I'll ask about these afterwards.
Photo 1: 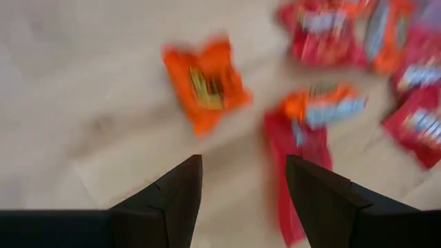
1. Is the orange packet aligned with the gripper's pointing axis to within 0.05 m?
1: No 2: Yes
2: Yes
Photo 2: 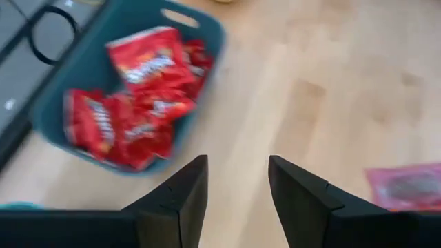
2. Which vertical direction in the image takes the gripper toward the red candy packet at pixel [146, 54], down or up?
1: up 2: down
1: up
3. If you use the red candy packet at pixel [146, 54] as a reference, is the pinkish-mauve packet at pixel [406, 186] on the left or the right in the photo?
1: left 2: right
2: right
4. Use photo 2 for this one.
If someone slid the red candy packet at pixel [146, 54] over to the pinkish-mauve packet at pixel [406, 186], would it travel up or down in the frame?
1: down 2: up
1: down
